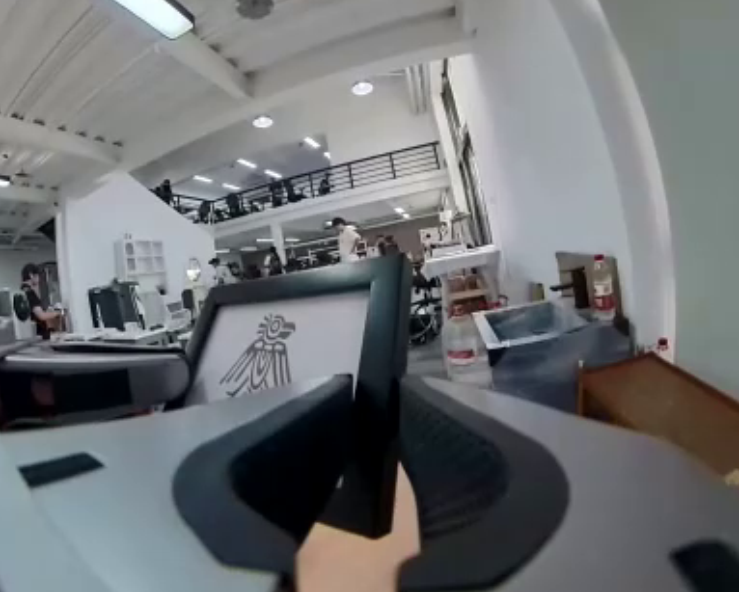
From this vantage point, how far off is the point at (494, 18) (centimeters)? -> 114 cm.
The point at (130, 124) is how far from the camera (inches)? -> 85 in.
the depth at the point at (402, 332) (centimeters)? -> 12 cm.
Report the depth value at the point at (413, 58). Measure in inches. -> 70 in.
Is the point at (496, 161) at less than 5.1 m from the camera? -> Yes.
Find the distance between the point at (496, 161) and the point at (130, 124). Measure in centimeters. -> 363 cm.
